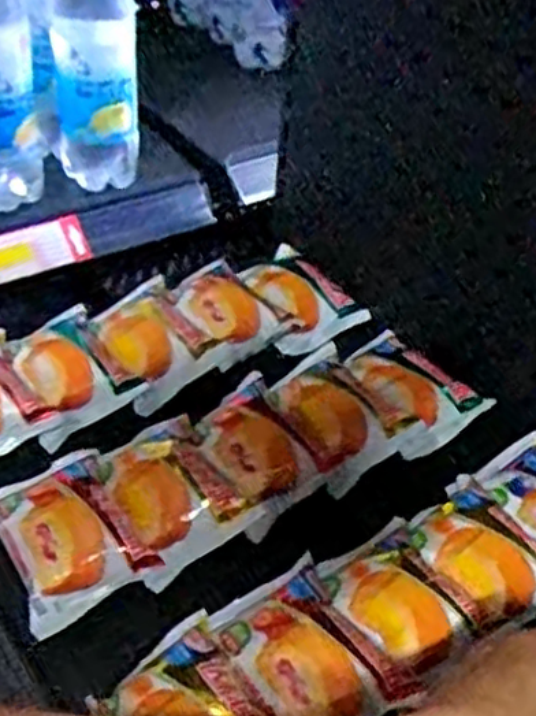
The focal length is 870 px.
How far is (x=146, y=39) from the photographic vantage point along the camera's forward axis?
3.585 ft

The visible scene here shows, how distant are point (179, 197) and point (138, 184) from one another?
4.0 cm

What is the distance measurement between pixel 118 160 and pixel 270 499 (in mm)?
426

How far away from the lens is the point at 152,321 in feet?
2.031

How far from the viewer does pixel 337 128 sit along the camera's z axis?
2.264 feet

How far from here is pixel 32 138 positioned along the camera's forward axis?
0.750 meters

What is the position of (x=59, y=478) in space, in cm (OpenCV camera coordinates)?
(-12.2, 7.1, 50.6)

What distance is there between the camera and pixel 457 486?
546 millimetres

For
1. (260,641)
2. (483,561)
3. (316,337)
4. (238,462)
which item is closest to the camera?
(260,641)

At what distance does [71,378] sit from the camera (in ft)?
1.882

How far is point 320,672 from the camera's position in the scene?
41.5 cm

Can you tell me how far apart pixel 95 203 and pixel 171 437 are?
325 millimetres

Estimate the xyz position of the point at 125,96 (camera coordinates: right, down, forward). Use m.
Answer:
(-0.122, -0.220, 0.772)

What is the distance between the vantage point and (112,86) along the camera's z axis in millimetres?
760

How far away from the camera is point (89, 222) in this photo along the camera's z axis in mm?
798

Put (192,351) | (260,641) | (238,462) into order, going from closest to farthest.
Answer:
(260,641) < (238,462) < (192,351)

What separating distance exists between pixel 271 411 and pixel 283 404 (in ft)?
0.054

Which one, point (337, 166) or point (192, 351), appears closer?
point (192, 351)

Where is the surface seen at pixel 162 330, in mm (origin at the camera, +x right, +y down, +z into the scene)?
(-74, -18, 614)

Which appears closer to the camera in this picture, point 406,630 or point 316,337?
point 406,630

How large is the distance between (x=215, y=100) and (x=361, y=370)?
1.834 feet

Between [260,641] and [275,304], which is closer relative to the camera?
[260,641]

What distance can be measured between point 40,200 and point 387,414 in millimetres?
388
